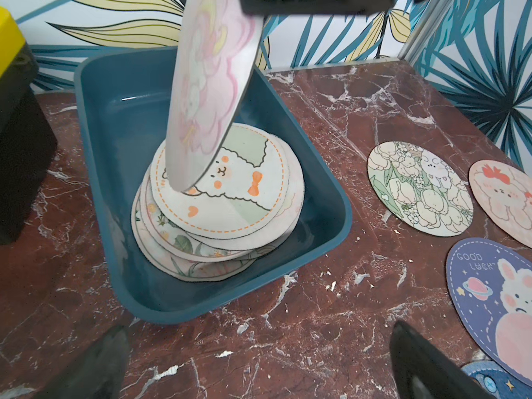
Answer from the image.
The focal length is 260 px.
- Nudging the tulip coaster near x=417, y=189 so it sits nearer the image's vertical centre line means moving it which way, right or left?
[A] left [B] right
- A
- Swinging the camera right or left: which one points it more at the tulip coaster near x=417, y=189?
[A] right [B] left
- A
